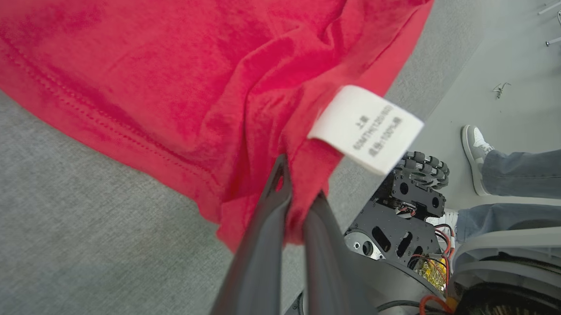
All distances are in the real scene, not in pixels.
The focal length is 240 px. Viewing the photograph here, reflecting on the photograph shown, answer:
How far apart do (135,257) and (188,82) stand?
0.318 feet

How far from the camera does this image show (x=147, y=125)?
121 mm

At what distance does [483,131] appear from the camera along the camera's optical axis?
947 millimetres

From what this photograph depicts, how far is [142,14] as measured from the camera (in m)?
0.12

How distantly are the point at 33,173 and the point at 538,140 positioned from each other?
1.84m

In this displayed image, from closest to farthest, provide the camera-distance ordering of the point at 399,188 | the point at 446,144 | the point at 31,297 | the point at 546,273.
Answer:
the point at 31,297, the point at 546,273, the point at 399,188, the point at 446,144

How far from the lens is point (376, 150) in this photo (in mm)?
70

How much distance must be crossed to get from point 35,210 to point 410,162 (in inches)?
21.49

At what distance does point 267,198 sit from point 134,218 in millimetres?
84

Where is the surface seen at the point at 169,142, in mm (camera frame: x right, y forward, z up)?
(-58, 125, 8)

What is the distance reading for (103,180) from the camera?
4.58 inches

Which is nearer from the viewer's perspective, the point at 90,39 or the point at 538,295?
the point at 90,39

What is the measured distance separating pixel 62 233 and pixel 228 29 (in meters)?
0.14

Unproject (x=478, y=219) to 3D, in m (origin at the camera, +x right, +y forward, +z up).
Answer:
(0.585, 0.679, -0.185)

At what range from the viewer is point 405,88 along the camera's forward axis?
23.2cm

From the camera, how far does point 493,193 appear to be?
82.9 cm

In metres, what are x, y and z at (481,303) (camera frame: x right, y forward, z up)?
(0.206, 0.234, -0.150)

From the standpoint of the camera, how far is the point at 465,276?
0.829ft

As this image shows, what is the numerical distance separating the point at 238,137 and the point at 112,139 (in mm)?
62

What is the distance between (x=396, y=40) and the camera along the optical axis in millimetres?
126

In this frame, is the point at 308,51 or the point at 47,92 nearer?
the point at 47,92

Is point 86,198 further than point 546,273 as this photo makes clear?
No

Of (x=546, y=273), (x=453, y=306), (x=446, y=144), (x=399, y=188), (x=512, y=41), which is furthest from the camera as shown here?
(x=512, y=41)
